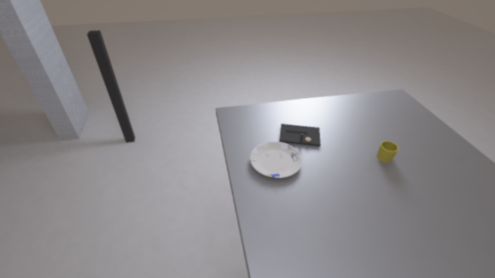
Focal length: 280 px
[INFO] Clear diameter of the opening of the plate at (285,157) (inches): 6.0
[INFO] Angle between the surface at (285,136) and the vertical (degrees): 89
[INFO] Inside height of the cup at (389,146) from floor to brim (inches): 1.8
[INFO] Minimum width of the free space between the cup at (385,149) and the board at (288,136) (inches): 7.0
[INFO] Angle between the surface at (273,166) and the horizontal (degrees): 0
